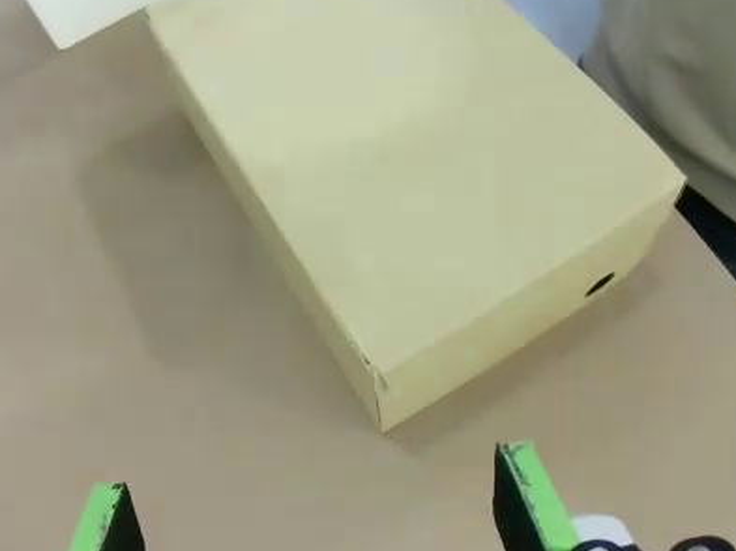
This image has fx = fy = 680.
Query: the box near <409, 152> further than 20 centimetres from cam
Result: Yes.
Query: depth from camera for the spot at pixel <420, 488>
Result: Roughly 39.6 centimetres.
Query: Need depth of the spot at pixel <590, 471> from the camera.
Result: The camera is 38.2 centimetres from the spot at pixel <590, 471>.
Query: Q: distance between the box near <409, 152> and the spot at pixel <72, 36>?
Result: 40.9 centimetres
